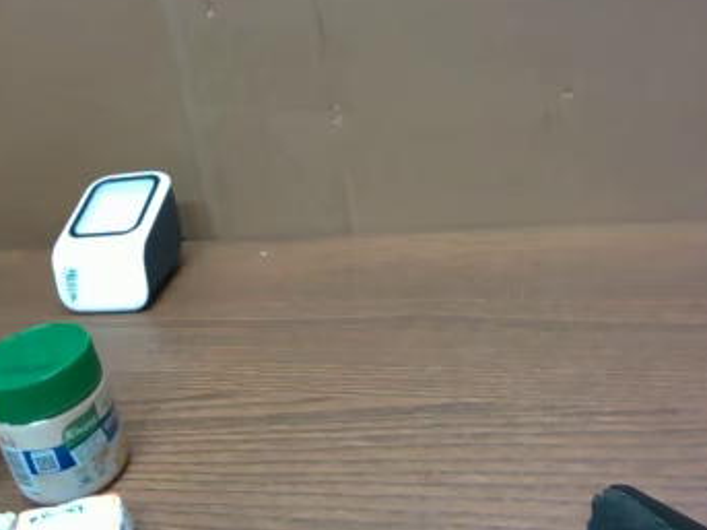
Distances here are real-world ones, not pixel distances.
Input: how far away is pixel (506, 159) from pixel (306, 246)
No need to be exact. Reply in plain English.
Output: The real-world distance between pixel (306, 246) and pixel (506, 159) is approximately 20cm.
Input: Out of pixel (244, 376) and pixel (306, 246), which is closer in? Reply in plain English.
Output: Out of pixel (244, 376) and pixel (306, 246), closest to the camera is pixel (244, 376).
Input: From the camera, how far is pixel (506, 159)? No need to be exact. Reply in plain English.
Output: Relative to the camera, pixel (506, 159) sits at a depth of 60cm.
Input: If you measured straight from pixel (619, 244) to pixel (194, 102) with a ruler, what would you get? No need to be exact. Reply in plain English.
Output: The segment joining pixel (619, 244) and pixel (194, 102) has a length of 39cm.
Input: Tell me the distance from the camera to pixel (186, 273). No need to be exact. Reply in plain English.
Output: The distance between the lens and pixel (186, 273) is 62cm.
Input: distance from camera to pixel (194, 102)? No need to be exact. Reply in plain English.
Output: The scene depth at pixel (194, 102) is 63cm.
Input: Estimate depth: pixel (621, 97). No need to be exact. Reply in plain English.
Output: The camera's distance to pixel (621, 97) comes out to 56cm.
